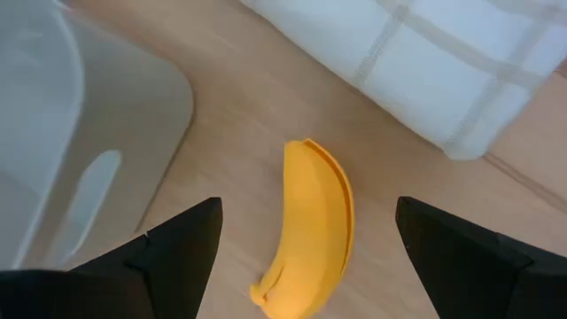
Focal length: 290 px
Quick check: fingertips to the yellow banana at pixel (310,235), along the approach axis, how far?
2.0 cm
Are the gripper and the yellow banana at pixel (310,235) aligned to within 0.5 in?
no
